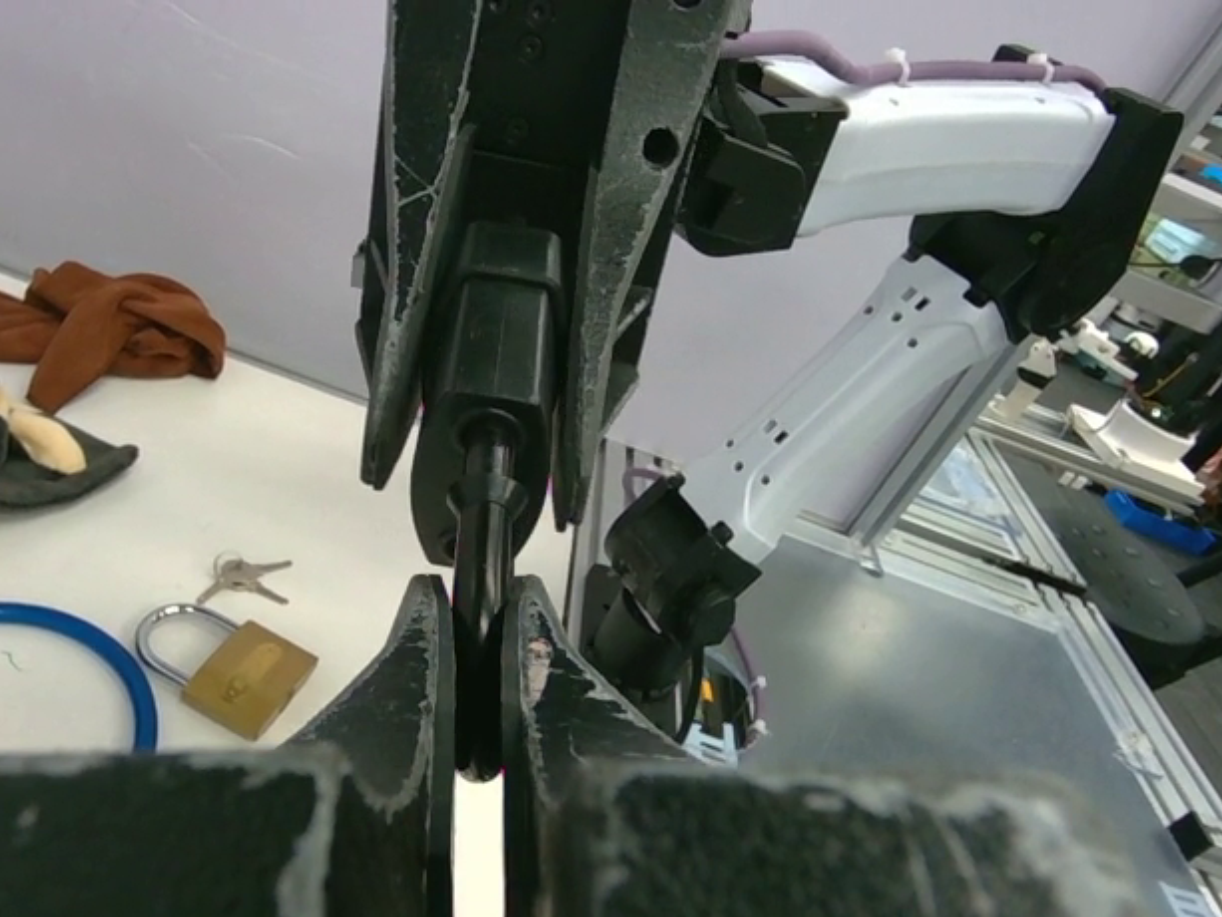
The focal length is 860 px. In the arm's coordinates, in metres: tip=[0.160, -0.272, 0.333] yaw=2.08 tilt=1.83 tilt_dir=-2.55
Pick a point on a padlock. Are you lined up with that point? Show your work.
Padlock: pixel (244, 682)
Going straight down, the gripper lands at: (484, 589)
Error right in the image ≈ -0.059 m
Error up in the image ≈ 0.223 m (as if seen from straight overhead; perspective puts the point's pixel below the landing spot)
Image right, in the arm's axes = (cos(yaw), sin(yaw)) = (cos(2.08), sin(2.08)) = (-0.487, 0.873)
Image up, in the arm's axes = (-sin(yaw), cos(yaw)) = (-0.873, -0.487)
Move = error right × image right + error up × image up = -0.059 × (-0.487, 0.873) + 0.223 × (-0.873, -0.487) = (-0.166, -0.160) m
Target = tip + move = (0.160, -0.272) + (-0.166, -0.160) = (-0.006, -0.432) m
Length of the move = √((-0.166)² + (-0.160)²) = 0.231 m
Lined up (within 0.02 m)? 0.231 ≥ 0.02, so no
